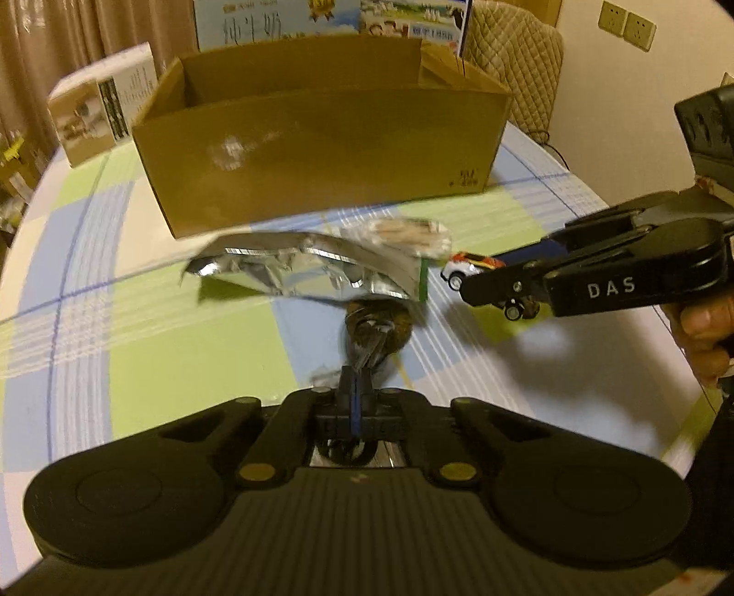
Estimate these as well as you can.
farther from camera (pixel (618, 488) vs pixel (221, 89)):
Pixel (221, 89)
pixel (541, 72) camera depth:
70 centimetres
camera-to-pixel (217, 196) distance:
27 centimetres
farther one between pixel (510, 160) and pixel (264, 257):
Pixel (510, 160)
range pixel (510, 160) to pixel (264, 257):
36 centimetres
